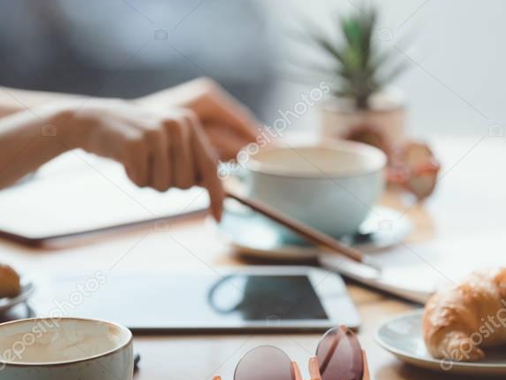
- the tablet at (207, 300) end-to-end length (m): 0.2
